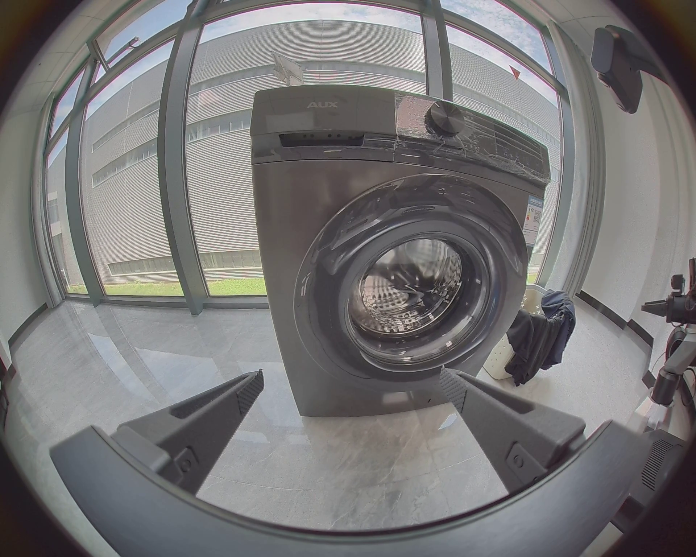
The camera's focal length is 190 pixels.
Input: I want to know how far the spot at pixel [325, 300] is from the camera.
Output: The camera is 313 millimetres from the spot at pixel [325, 300].
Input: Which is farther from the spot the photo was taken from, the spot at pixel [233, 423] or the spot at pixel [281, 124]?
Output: Looks like the spot at pixel [281, 124].
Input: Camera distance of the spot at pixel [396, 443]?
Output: Depth: 469 millimetres.
